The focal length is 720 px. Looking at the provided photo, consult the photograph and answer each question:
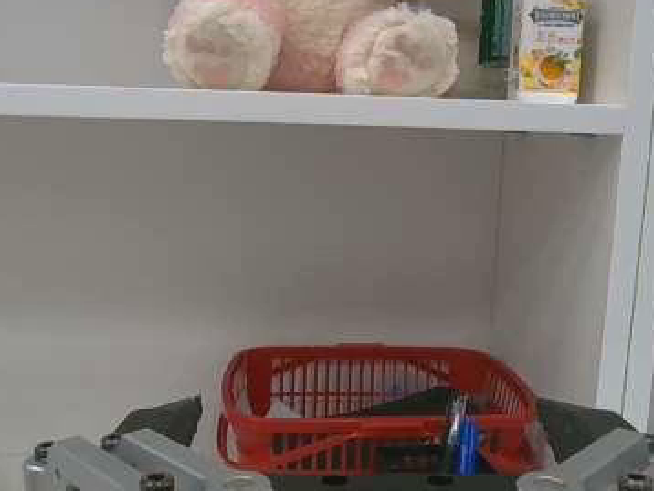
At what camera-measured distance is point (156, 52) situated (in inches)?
25.41

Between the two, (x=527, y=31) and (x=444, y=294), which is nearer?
(x=527, y=31)

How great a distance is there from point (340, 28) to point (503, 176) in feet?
0.819

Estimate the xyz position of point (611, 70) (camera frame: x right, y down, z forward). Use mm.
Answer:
(186, -115, 465)

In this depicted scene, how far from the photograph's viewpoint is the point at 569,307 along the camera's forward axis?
1.729 feet

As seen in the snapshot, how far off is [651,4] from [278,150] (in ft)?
1.126

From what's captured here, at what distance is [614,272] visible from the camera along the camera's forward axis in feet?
1.513

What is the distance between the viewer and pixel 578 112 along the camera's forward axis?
441 mm

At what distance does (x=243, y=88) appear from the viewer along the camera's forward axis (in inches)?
18.07

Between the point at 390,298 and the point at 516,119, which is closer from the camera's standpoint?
the point at 516,119

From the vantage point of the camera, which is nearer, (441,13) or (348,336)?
(441,13)

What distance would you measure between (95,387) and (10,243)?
0.522 feet

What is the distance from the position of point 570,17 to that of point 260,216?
32.9 centimetres

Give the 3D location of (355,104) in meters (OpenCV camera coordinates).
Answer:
(0.017, -0.084, 0.430)

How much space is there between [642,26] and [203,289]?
1.432 feet

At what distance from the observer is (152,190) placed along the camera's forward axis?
0.667 meters

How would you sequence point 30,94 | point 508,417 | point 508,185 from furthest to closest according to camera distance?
point 508,185 → point 508,417 → point 30,94

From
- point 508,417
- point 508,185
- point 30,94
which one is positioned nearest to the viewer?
point 30,94

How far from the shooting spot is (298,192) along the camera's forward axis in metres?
0.677

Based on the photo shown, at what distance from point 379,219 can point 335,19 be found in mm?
230

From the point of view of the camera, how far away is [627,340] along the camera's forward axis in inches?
18.50

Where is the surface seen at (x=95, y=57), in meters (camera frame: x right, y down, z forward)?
(-0.207, -0.169, 0.643)

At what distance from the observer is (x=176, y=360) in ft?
2.284
